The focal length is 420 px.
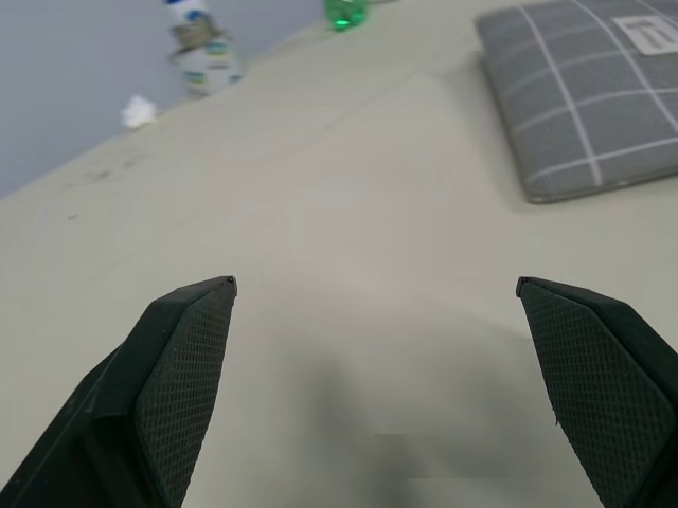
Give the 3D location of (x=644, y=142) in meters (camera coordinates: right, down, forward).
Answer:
(0.133, -0.049, 0.178)

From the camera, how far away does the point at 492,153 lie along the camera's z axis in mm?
213

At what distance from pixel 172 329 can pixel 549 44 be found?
254 millimetres

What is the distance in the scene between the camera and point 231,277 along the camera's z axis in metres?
0.10

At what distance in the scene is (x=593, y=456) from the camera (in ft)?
0.24

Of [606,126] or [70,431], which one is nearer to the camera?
[70,431]

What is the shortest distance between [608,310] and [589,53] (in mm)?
203

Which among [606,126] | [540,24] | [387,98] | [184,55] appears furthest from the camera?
[184,55]

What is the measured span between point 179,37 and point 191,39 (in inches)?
0.76

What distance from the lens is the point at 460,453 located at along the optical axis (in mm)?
104

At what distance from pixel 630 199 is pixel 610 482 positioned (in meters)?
0.13

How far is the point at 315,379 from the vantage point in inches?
5.50

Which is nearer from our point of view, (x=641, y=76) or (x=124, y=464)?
(x=124, y=464)

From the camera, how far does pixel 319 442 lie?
124 millimetres

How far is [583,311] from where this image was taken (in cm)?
7.6

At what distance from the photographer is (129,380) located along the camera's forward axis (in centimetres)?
6.0

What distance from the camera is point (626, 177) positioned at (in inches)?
6.61

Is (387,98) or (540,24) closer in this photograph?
(540,24)

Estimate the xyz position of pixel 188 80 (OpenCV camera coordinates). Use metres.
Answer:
(-0.197, -0.233, 0.552)

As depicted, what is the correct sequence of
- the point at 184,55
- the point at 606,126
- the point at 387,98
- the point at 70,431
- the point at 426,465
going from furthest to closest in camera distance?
the point at 184,55
the point at 387,98
the point at 606,126
the point at 426,465
the point at 70,431

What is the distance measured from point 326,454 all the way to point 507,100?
0.678 feet

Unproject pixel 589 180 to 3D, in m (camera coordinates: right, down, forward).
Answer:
(0.106, -0.032, 0.173)
